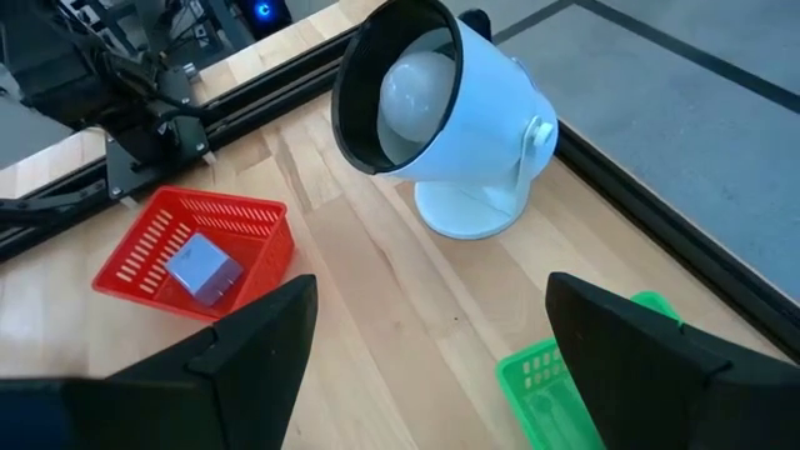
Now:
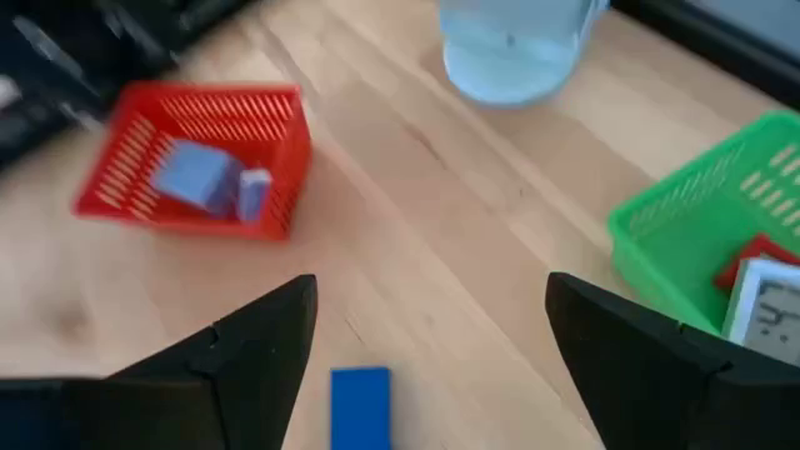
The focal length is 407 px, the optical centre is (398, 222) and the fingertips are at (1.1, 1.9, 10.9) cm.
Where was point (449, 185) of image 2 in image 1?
[398, 302]
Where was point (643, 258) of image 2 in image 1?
[520, 410]
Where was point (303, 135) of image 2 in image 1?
[287, 241]
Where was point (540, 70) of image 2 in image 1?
[489, 212]
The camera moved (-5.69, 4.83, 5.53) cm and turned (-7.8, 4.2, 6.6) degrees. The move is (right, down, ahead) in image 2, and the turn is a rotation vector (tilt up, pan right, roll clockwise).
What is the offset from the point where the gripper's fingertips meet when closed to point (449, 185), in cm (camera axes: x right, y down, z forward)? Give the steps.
In image 1: (398, 302)
Lens distortion: small
With the camera's turn undone = (398, 302) rotated by (7.8, -4.2, -6.6) degrees = (374, 247)
Parallax in x = 374 - 449 = -75 px
Pixels from centre = 374 - 398 = -24 px
Depth = (focal length * move right - pixels from centre * move ahead) / parallax = (407 * (-5.69) - (-24) * 5.53) / (-75) = (-2315.83 - (-132.72)) / (-75) = -2183.11 / (-75) = 29.1 cm
Right of the camera = (x - centre x) * depth / focal length = (449 - 398) * 29.1 / 407 = 3.6 cm
Down from the camera = (y - centre y) * depth / focal length = (185 - 222) * 29.1 / 407 = -2.6 cm
From the fingertips = (right, down, depth) - fingertips = (3.6, -2.6, 29.1) - (1.1, 1.9, 10.9) = (2.5, -4.5, 18.2) cm
Is that point where the fingertips would close? no
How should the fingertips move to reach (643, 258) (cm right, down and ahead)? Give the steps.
In image 1: (520, 410)
Lens distortion: small
With the camera's turn undone = (520, 410) rotated by (7.8, -4.2, -6.6) degrees = (499, 331)
Parallax in x = 499 - 643 = -144 px
Pixels from centre = 499 - 398 = 101 px
Depth = (focal length * move right - pixels from centre * move ahead) / parallax = (407 * (-5.69) - 101 * 5.53) / (-144) = (-2315.83 - 558.53) / (-144) = -2874.36 / (-144) = 20.0 cm
Right of the camera: about 12.2 cm
Down from the camera: about 1.8 cm
From the fingertips = (right, down, depth) - fingertips = (12.2, 1.8, 20.0) - (1.1, 1.9, 10.9) = (11.1, -0.1, 9.1) cm
Is that point where the fingertips would close? no
